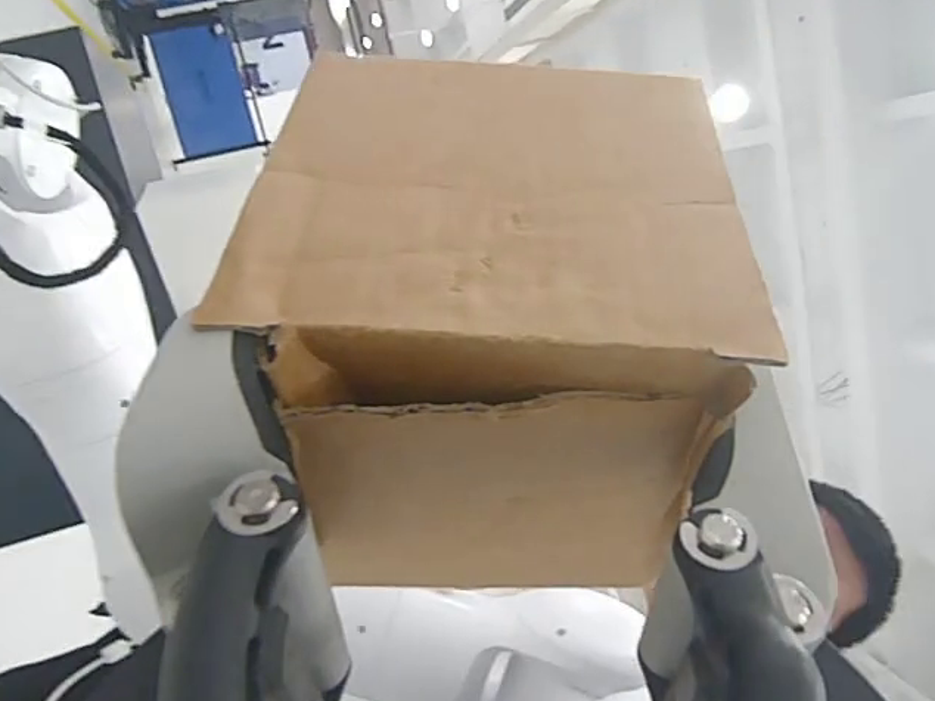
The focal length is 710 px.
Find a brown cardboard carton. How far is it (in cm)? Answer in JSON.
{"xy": [509, 291], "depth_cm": 10.4}
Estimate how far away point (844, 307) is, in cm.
641.2
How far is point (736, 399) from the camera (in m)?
0.105
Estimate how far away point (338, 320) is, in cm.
9.9
